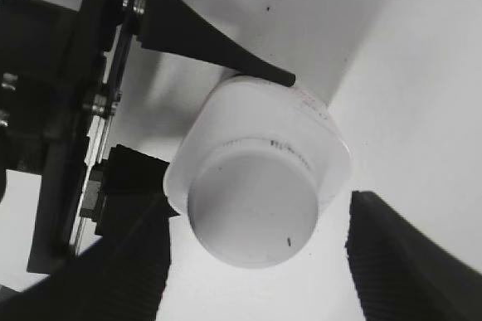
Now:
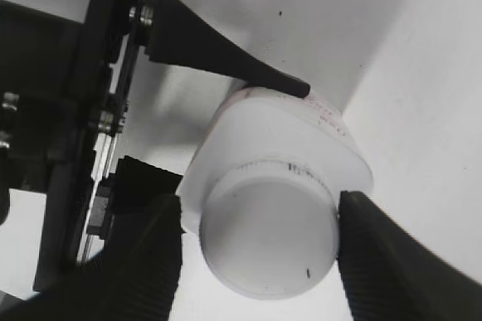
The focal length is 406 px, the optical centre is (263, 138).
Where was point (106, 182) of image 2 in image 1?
[99, 166]
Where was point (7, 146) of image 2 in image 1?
[6, 124]
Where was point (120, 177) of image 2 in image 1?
[112, 163]
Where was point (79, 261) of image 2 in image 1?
[71, 245]
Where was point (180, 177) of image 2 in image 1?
[168, 164]
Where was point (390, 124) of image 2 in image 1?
[374, 117]
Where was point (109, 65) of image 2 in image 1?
[103, 53]
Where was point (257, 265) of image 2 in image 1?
[241, 234]
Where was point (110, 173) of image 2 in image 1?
[103, 159]
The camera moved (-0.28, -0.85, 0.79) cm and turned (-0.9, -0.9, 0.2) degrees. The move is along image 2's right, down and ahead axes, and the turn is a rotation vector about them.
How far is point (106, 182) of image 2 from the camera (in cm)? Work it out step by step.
Same point in image 1: (99, 166)
Lens distortion: small
Corrected for the turn = (99, 166) rotated by (0.9, 0.9, -0.2) degrees = (107, 160)
Shift in y = 160 - 182 = -22 px
Pixels from centre = 160 - 138 = 22 px
Depth = (focal length · move down - pixels from centre · move ahead) / shift = (406 · (-0.85) - 22 · 0.79) / (-22) = (-345.1 - 17.38) / (-22) = -362.48 / (-22) = 16.5 cm
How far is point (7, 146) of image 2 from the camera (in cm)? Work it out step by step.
Same point in image 1: (6, 124)
Lens distortion: small
Corrected for the turn = (6, 124) rotated by (0.9, 0.9, -0.2) degrees = (15, 119)
Shift in y = 119 - 146 = -27 px
Pixels from centre = 119 - 138 = -19 px
Depth = (focal length · move down - pixels from centre · move ahead) / shift = (406 · (-0.85) - (-19) · 0.79) / (-27) = (-345.1 - (-15.01)) / (-27) = -330.09 / (-27) = 12.2 cm
